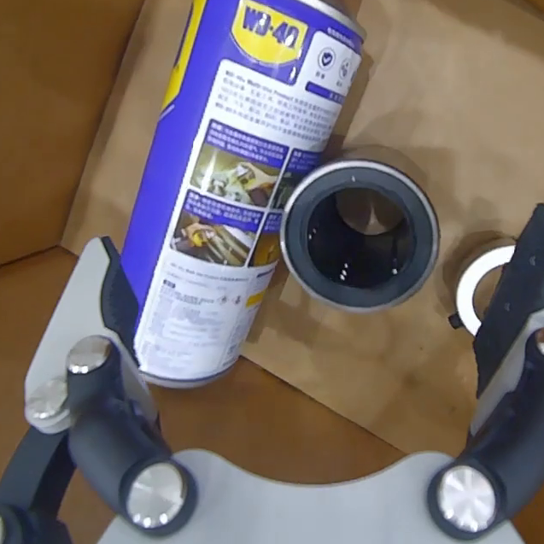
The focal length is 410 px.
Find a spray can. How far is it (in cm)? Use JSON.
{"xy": [269, 54], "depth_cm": 12.3}
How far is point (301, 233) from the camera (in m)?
0.134
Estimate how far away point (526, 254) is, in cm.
9.6
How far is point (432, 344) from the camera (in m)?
0.206
